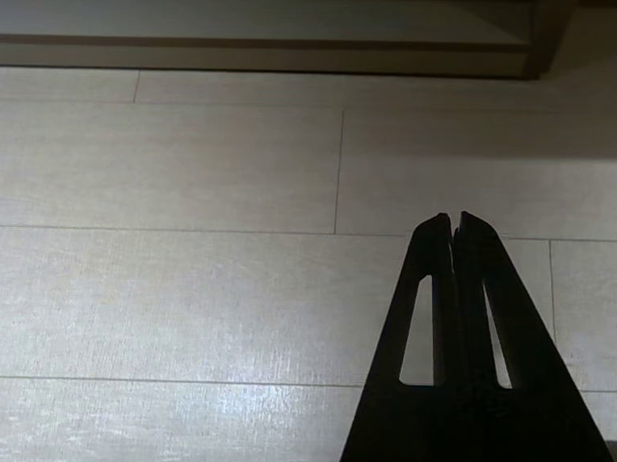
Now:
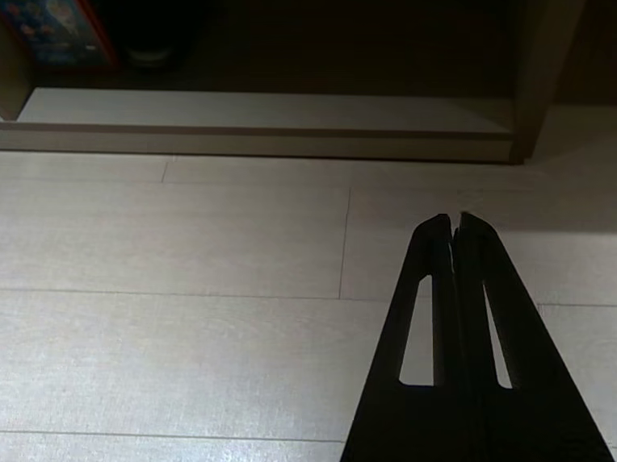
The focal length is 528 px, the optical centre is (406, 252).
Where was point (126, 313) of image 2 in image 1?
[106, 251]
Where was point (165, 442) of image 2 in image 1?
[158, 387]
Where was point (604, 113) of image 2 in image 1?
out of view
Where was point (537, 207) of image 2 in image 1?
[552, 130]
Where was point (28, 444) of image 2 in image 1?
[17, 389]
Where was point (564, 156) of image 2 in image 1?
[585, 69]
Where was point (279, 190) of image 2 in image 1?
[265, 111]
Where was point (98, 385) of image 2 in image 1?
[83, 328]
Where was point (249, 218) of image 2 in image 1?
[232, 144]
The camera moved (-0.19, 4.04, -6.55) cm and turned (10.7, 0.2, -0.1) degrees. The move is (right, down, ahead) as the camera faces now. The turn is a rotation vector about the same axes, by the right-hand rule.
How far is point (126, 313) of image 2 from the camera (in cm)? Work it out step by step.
Match in image 1: (106, 251)
Lens distortion: small
Corrected for the turn = (106, 251) rotated by (-10.7, -0.2, 0.1) degrees = (98, 350)
Disparity in y = 350 - 313 = 37 px
Pixels from centre = 350 - 252 = 98 px
Depth = (focal length × move down - pixels from centre × move ahead) / disparity = (528 × 4.04 - 98 × (-6.55)) / 37 = (2133.12 - (-641.9)) / 37 = 2775.02 / 37 = 75.0 cm
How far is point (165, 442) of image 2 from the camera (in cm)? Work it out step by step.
Match in image 1: (158, 387)
Lens distortion: small
Corrected for the turn = (158, 387) rotated by (-10.7, -0.2, 0.1) degrees = (138, 499)
Disparity in y = 499 - 442 = 57 px
Pixels from centre = 499 - 252 = 247 px
Depth = (focal length × move down - pixels from centre × move ahead) / disparity = (528 × 4.04 - 247 × (-6.55)) / 57 = (2133.12 - (-1617.85)) / 57 = 3750.97 / 57 = 65.8 cm
